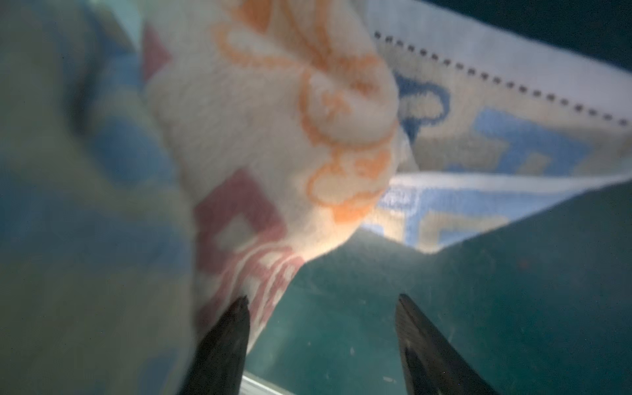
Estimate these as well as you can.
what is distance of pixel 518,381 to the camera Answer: 0.159m
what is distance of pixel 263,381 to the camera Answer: 0.301m
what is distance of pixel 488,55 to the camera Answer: 0.086m
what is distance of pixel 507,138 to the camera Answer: 0.096m
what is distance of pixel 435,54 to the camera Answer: 0.091m
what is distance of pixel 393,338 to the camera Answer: 0.180m
